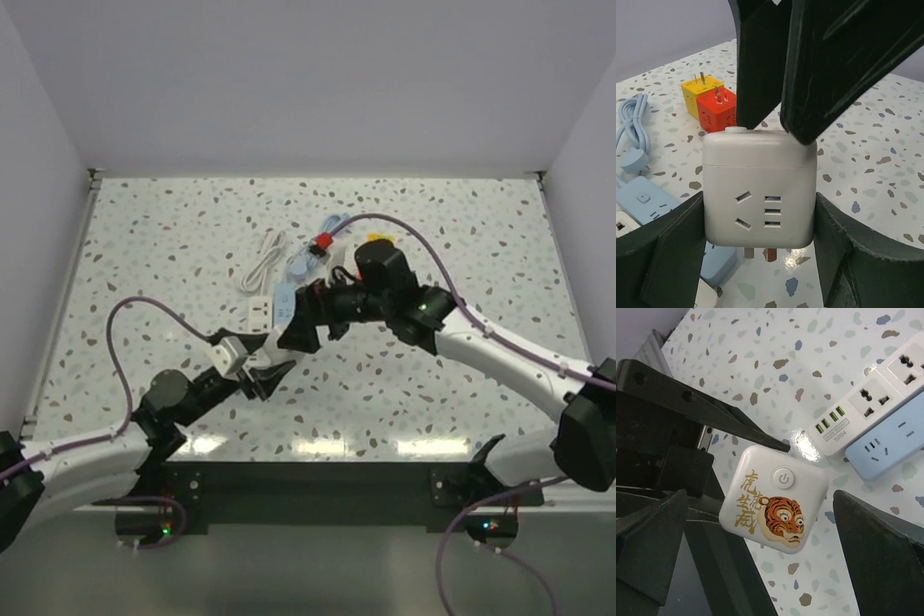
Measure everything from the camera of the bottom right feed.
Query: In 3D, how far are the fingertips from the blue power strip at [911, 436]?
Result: roughly 19.1 cm
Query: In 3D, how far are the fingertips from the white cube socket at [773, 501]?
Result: roughly 0.9 cm
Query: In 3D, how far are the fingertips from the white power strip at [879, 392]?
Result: roughly 20.1 cm
